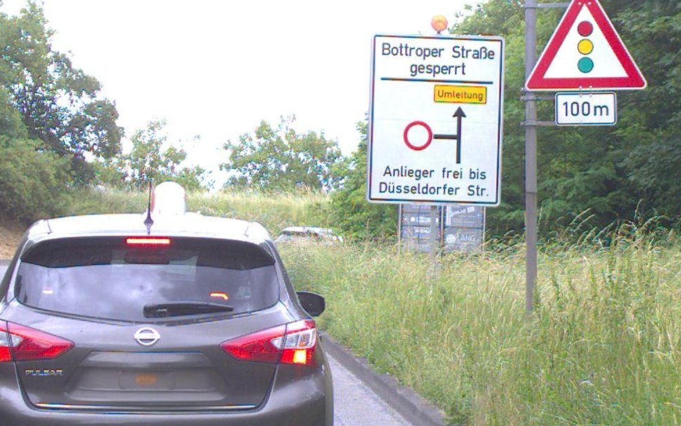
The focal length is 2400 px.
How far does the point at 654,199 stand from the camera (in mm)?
42500

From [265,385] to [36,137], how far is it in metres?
69.2

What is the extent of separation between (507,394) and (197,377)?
16.1 feet

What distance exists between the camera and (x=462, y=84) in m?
28.5

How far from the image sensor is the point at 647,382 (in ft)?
38.4

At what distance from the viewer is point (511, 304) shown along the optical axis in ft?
58.2

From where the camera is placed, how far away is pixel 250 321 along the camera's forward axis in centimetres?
1091

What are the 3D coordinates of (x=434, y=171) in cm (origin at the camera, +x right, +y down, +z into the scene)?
(111, -49, 2843)

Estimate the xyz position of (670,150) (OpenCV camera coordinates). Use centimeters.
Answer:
(516, -96, 3755)

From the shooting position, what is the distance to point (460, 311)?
70.1ft

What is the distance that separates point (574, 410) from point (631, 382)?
5.18 ft

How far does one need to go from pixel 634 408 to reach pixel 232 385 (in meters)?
1.96

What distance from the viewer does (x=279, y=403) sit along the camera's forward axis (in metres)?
10.8

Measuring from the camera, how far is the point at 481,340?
17457 mm

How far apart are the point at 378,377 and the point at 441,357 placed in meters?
3.78

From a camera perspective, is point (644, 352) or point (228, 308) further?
point (644, 352)

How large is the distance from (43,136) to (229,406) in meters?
69.5

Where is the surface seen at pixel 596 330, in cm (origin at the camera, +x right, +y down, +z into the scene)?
(146, 66, 1367)

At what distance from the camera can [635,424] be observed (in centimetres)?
1112
